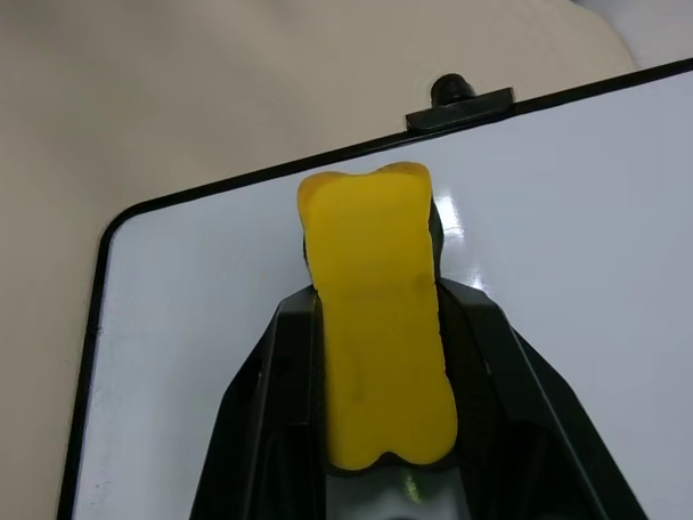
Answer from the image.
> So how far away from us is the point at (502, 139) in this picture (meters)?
Depth: 0.125 meters.
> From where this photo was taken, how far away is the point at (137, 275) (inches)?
It's roughly 5.0 inches from the lens.
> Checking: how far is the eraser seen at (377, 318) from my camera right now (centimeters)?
Maybe 8.6 centimeters.
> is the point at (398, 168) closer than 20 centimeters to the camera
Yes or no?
Yes.
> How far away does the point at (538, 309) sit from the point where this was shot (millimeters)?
The depth is 106 millimeters.
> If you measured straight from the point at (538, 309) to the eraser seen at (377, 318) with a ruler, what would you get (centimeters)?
4.4 centimeters
